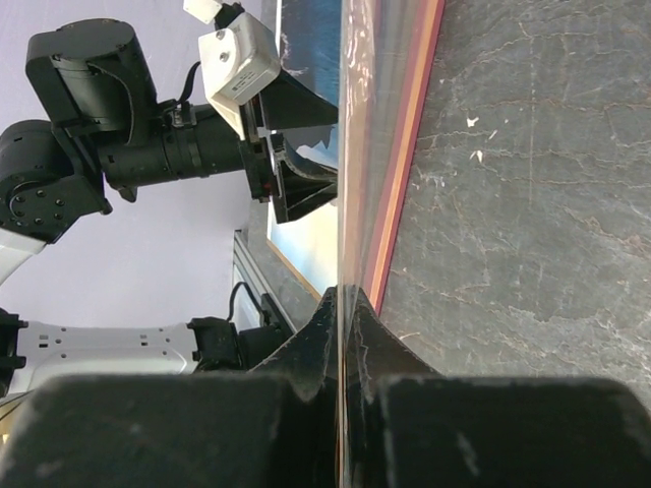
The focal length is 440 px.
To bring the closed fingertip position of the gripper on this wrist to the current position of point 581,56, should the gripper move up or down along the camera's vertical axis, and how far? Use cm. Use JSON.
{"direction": "up", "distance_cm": 11.7}

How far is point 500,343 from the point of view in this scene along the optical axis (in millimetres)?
291

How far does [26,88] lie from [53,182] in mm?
452

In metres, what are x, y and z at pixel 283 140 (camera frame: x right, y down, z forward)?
(-0.030, -0.075, 0.321)

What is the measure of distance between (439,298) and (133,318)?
74.6 cm

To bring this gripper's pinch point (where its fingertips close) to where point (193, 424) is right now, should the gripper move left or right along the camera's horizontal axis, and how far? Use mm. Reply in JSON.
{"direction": "left", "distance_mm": 16}

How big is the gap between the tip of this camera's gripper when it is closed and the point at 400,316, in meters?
0.261

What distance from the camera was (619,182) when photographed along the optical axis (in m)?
0.212

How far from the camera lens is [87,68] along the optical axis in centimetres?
28.7

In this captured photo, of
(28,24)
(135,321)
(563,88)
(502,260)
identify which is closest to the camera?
(563,88)

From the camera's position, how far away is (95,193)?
0.340 meters

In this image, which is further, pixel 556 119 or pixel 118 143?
pixel 118 143

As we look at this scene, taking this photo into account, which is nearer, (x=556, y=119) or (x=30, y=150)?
(x=556, y=119)

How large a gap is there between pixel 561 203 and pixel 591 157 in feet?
0.099

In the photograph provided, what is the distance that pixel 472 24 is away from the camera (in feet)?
0.956

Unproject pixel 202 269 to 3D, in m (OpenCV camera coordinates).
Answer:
(-0.253, 0.054, 0.931)

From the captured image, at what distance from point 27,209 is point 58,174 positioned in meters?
0.036

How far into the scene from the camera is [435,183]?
33.9 centimetres

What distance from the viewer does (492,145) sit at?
28.4 centimetres

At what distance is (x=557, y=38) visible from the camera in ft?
0.775

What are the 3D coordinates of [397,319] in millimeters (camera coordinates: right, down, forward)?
(67, 70, 403)

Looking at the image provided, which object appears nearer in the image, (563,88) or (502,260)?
(563,88)

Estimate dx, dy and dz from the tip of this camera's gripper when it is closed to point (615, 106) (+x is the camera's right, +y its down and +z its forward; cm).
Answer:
(13.8, -8.6, 6.1)

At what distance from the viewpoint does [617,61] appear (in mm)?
208

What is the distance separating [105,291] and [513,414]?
93.7 cm

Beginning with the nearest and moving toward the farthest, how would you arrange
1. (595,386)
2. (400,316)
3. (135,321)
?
1. (595,386)
2. (400,316)
3. (135,321)

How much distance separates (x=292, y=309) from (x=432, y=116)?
39.4 centimetres
